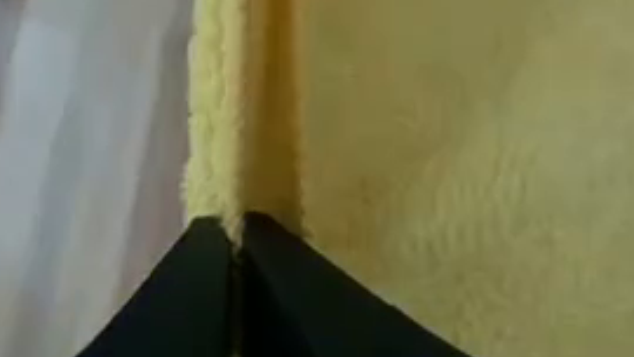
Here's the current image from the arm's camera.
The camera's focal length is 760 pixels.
> How far is it from the point at (x=139, y=71) over to the point at (x=393, y=38) (millimetres)? A rough figure will do. Use a full sentence.
The distance from the point at (x=139, y=71) to the point at (x=393, y=38) is 124 millimeters.
> How far is it from the point at (x=15, y=144) over to the point at (x=341, y=313) (millimetres)? A rough figure will do. Use a full sentence.
The distance from the point at (x=15, y=144) to the point at (x=341, y=313) is 274 millimeters.
> How far is it from the point at (x=142, y=113) over to the point at (x=261, y=250) (millimetres)? A rough figure will do. Use a full sentence.
The distance from the point at (x=142, y=113) to the point at (x=261, y=250) is 191 millimeters.
> Where along the depth axis is the point at (x=313, y=344), counting from the camera (millimetres)? A rough figure will do. Use a full sentence.
The camera is separated from the point at (x=313, y=344) by 71 millimeters.
> Compute the depth of the point at (x=341, y=313) in camera coordinates. (in millimetres) A rough figure will do. Use a full sentence.
The z-distance from the camera to the point at (x=341, y=313) is 77 millimeters.
> Which is the far one, the point at (x=261, y=250) or the point at (x=15, y=144)? Use a full sentence.
Of the point at (x=261, y=250) and the point at (x=15, y=144), the camera is farther from the point at (x=15, y=144).
> Tell me the distance from the viewpoint to the point at (x=139, y=71). (in millimetres) A rough figure will do. Use a full sentence.
In camera coordinates, the point at (x=139, y=71) has a depth of 275 millimeters.
